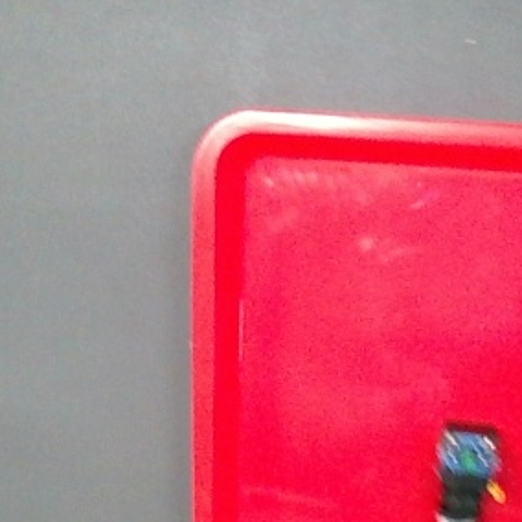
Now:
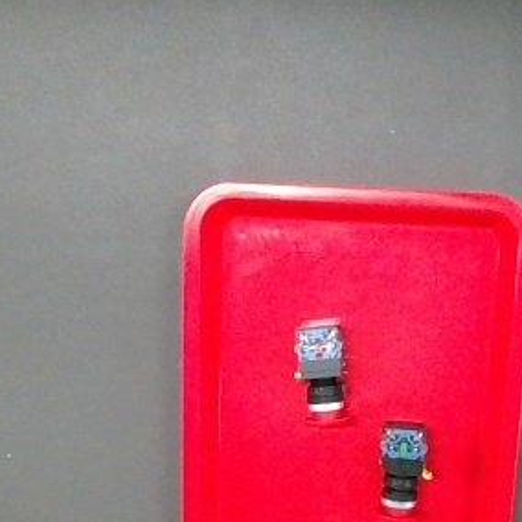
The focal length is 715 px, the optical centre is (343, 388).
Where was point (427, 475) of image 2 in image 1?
[496, 491]
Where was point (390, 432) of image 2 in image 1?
[451, 437]
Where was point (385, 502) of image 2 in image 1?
[440, 519]
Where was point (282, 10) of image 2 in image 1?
out of view
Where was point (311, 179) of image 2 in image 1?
[361, 105]
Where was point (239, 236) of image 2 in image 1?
[266, 181]
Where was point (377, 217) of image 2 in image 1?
[447, 159]
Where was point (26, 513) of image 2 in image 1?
[15, 509]
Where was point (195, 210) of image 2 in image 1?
[208, 148]
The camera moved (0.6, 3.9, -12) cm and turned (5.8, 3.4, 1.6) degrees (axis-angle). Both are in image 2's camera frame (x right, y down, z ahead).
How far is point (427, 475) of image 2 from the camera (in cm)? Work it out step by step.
In image 1: (496, 491)
Lens distortion: small
Corrected for the turn = (496, 491) rotated by (-5.8, -3.4, -1.6) degrees = (458, 561)
Disparity in y = 561 - 475 = 86 px
Pixels from centre = 561 - 388 = 173 px
Depth = (focal length · move down - pixels from centre · move ahead) / disparity = (715 · 3.9 - 173 · (-12)) / 86 = (2788.5 - (-2076)) / 86 = 4864.5 / 86 = 56.6 cm
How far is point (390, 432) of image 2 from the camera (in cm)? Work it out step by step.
In image 1: (451, 437)
Lens distortion: small
Corrected for the turn = (451, 437) rotated by (-5.8, -3.4, -1.6) degrees = (411, 507)
Disparity in y = 507 - 432 = 75 px
Pixels from centre = 507 - 388 = 119 px
Depth = (focal length · move down - pixels from centre · move ahead) / disparity = (715 · 3.9 - 119 · (-12)) / 75 = (2788.5 - (-1428)) / 75 = 4216.5 / 75 = 56.2 cm
